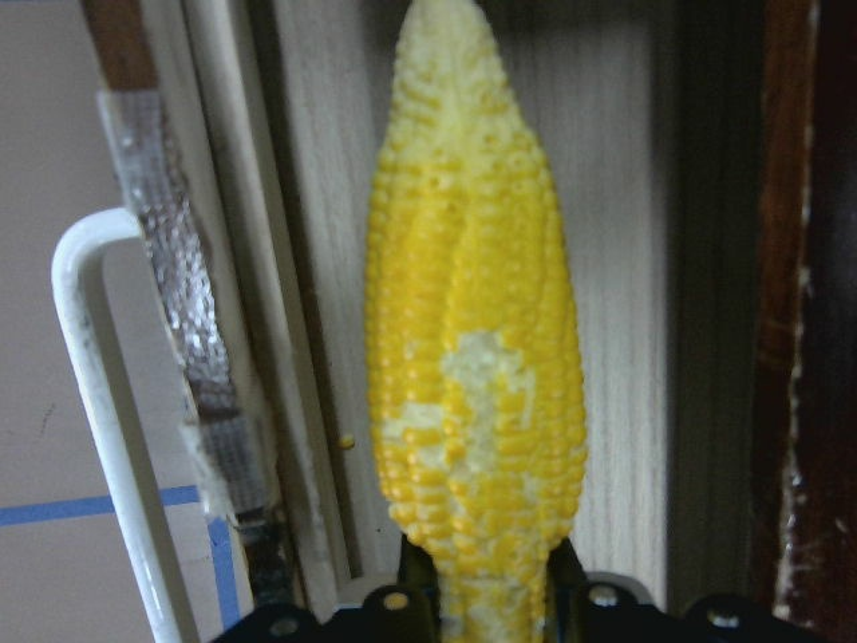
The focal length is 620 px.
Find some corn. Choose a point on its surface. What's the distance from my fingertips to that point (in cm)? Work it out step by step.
Where the fingertips would meet: pixel (480, 546), depth ~ 16.0 cm
Corn: pixel (474, 361), depth ~ 11.8 cm
Ahead = object depth - fingertip depth = 11.8 - 16.0 = -4.2 cm
Right of the fingertips ~ -0.4 cm
Down from the fingertips ~ -5.0 cm
Total distance = sqrt(ahead**2 + right**2 + down**2) = sqrt((-4.2)**2 + (-0.4)**2 + (-5.0)**2) = 6.5 cm
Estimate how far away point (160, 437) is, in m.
0.316
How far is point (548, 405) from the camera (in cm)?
12.2
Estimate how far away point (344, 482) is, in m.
0.221
